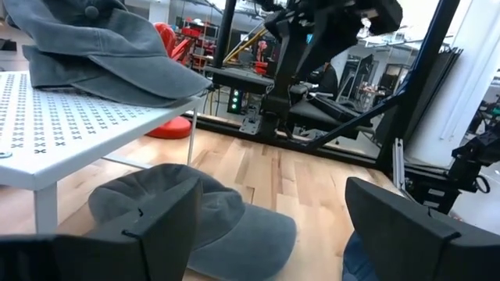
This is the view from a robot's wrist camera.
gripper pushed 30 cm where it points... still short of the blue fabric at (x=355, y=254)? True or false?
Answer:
false
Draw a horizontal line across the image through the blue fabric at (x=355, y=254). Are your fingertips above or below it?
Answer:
above
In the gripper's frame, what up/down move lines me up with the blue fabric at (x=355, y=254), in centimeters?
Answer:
down 18.6 cm
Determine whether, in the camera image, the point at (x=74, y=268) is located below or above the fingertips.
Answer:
below
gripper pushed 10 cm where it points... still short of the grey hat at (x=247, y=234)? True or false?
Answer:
true
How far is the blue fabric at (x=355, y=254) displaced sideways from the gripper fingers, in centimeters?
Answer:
right 12.0 cm
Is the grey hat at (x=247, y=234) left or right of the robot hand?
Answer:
left
